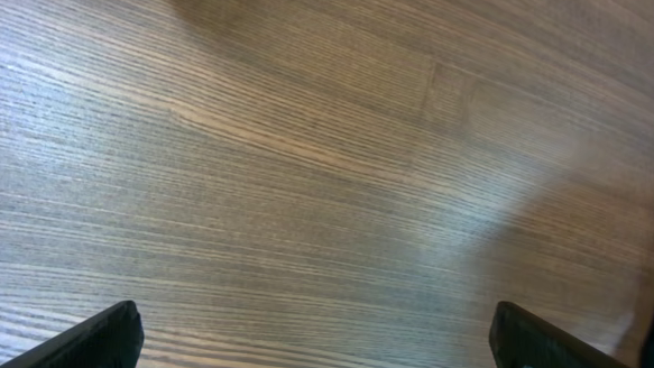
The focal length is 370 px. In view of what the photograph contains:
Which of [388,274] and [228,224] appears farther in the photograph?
[388,274]

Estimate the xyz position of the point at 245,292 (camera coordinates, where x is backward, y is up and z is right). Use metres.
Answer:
(-0.229, -0.069, -0.052)

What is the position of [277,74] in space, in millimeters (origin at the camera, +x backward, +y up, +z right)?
(-235, 70, -32)

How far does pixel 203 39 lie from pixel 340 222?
0.144 meters

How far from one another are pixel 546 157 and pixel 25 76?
36.6cm

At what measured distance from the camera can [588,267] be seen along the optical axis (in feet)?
1.061

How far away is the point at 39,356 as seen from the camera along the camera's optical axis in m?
0.063

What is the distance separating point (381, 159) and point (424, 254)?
0.254ft

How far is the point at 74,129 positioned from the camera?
199 mm

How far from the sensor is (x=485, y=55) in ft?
0.936

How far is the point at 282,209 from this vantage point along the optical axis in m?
0.236

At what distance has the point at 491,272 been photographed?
0.290m

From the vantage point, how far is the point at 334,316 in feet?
0.815

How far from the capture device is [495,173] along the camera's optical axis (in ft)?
0.951

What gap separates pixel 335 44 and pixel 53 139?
0.179 metres

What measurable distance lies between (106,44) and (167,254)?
0.411 feet

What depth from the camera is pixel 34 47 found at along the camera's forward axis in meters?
0.193

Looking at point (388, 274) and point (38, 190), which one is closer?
point (38, 190)

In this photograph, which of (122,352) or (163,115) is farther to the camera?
(163,115)

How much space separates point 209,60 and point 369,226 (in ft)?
0.493

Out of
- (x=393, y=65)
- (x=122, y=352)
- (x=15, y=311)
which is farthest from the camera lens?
(x=393, y=65)

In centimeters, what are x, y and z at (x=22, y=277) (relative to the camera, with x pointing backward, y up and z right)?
(-19.1, -5.1, -16.5)

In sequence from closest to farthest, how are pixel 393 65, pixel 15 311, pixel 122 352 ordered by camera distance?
1. pixel 122 352
2. pixel 15 311
3. pixel 393 65
